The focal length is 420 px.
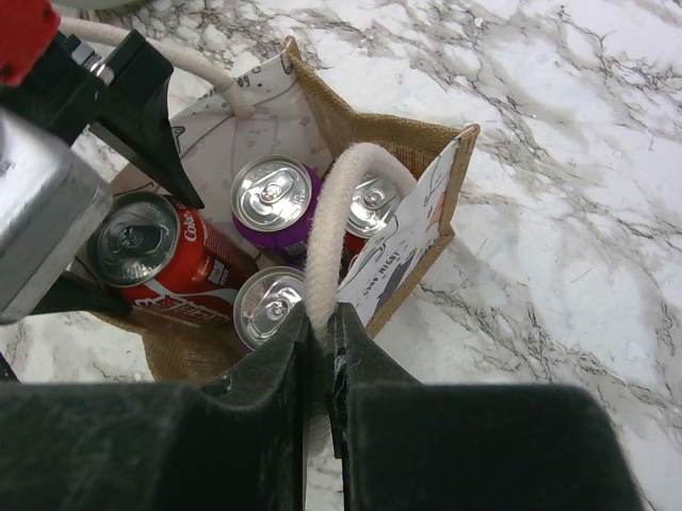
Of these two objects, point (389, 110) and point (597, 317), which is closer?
point (597, 317)

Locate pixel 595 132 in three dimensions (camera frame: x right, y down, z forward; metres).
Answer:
(0.230, -0.114, 0.378)

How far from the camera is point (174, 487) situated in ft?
0.096

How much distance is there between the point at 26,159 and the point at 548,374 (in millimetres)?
351

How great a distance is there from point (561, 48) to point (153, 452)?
491mm

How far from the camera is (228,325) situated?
300 millimetres

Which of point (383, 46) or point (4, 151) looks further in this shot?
point (383, 46)

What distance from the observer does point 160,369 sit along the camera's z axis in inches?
8.61

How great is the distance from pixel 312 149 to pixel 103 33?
16.6cm

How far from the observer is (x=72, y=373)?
373 millimetres

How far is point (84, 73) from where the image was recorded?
0.447ft

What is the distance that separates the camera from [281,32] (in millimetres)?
451

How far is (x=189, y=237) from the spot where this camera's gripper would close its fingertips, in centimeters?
11.0

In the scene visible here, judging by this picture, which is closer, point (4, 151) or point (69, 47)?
point (4, 151)

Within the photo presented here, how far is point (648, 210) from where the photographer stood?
35.3 cm

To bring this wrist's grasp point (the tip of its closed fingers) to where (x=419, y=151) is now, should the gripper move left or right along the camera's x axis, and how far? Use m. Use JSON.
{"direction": "right", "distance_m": 0.052}

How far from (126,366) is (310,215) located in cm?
23.4

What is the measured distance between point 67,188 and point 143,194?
15.5 centimetres

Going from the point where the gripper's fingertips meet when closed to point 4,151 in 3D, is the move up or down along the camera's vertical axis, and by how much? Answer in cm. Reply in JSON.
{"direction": "up", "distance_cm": 3.8}

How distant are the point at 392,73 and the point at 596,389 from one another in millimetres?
336

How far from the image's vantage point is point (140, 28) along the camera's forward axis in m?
0.477

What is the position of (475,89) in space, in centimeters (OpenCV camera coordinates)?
(12.9, -16.3, 40.4)

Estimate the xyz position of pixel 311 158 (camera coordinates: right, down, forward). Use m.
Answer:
(-0.026, -0.083, 0.350)

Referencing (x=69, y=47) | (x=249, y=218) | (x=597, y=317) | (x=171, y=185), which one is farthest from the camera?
(x=597, y=317)

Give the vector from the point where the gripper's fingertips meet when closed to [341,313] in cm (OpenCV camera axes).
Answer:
(0.6, -0.2, -2.4)

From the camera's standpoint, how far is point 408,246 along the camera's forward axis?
0.267 m

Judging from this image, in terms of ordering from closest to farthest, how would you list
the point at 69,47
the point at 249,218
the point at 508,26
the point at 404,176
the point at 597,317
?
the point at 69,47, the point at 404,176, the point at 249,218, the point at 597,317, the point at 508,26
